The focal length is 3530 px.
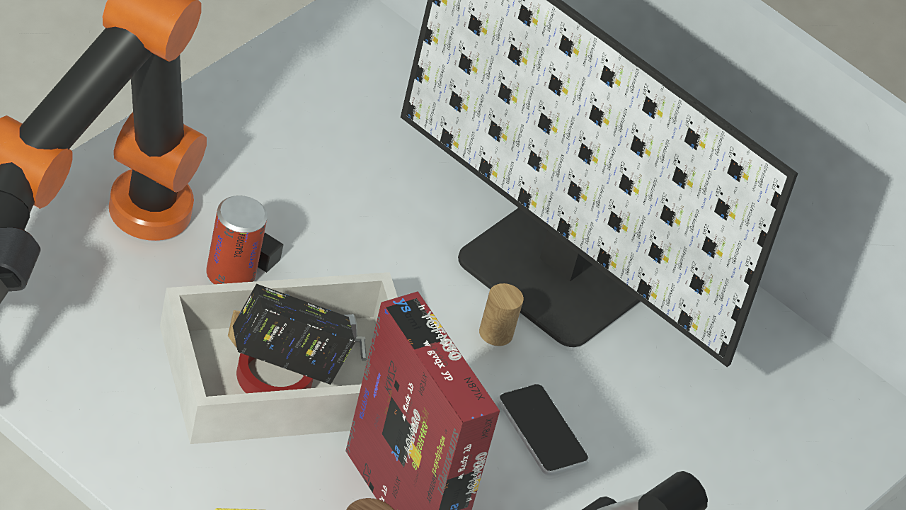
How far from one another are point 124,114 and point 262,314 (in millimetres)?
1477

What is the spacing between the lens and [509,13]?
4.572 meters

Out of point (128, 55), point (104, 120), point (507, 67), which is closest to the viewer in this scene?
point (128, 55)

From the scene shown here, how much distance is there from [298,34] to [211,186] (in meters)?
0.340

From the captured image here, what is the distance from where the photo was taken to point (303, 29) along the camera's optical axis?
5.027 metres

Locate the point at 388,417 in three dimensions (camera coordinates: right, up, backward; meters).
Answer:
(-0.079, -0.201, -4.365)

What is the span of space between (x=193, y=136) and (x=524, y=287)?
497 millimetres

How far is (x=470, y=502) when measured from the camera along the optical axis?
433.4cm

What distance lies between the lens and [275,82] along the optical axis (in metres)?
4.943

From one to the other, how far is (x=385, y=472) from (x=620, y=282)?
1.538ft

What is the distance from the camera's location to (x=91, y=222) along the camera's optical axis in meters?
4.698

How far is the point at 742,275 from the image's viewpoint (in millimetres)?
4509

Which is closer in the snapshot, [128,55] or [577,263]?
[128,55]

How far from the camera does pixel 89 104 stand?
4.366 metres

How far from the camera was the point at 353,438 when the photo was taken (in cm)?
447.2

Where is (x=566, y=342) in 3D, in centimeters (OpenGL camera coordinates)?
(15.1, -11.6, -469.0)

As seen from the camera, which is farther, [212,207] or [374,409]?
[212,207]
